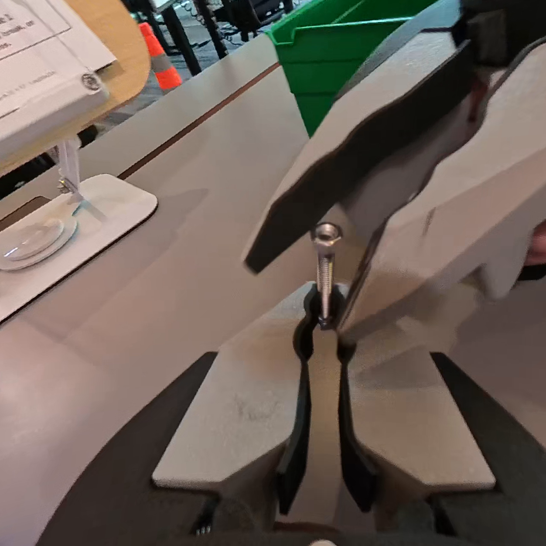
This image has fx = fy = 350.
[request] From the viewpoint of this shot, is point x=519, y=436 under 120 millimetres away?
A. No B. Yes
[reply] B
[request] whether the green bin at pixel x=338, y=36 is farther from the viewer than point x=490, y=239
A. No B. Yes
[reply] B
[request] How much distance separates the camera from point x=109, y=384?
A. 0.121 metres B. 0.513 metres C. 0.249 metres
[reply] C
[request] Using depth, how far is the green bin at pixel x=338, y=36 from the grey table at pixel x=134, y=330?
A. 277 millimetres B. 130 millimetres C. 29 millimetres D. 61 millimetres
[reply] A
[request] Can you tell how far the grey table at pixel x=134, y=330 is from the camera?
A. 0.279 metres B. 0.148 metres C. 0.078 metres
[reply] A
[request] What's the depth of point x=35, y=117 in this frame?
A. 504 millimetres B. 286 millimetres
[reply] B
